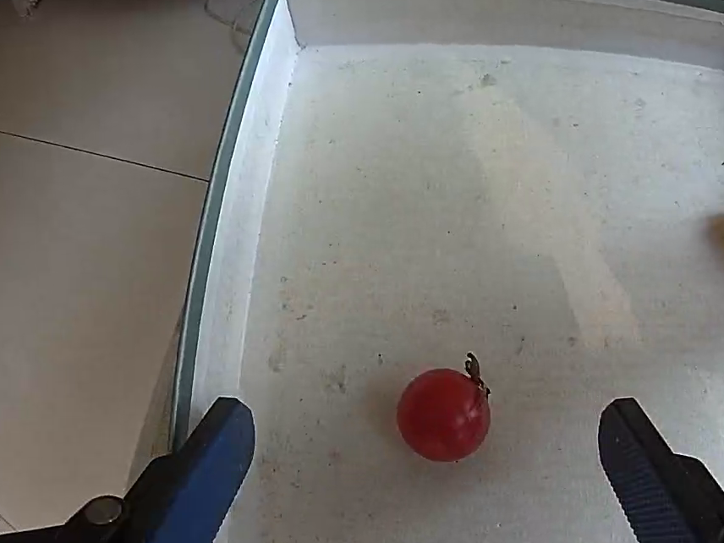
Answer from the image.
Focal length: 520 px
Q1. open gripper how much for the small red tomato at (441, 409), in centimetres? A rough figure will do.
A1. 2

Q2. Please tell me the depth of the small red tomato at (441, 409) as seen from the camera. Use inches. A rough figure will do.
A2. 5

